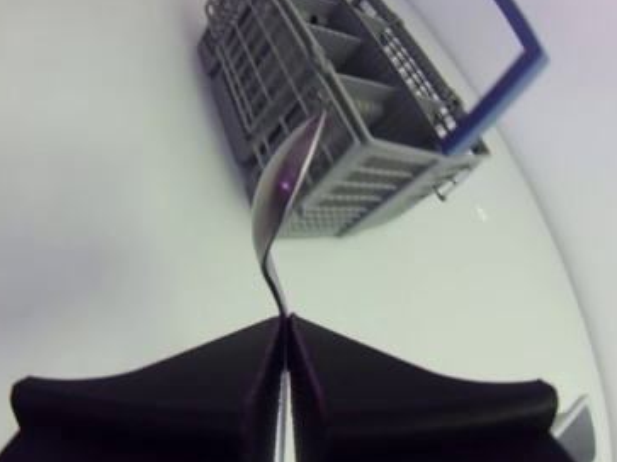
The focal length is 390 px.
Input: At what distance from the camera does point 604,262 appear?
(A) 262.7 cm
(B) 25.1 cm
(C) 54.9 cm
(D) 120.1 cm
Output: (C)
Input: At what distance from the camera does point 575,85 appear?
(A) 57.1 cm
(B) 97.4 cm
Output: (A)
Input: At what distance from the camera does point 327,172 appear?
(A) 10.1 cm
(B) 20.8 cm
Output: (B)
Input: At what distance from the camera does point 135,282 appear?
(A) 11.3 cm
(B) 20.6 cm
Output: (B)
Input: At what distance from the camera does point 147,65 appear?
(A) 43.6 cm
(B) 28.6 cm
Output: (B)
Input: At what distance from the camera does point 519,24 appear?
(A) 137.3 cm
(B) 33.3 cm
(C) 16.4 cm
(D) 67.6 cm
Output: (C)
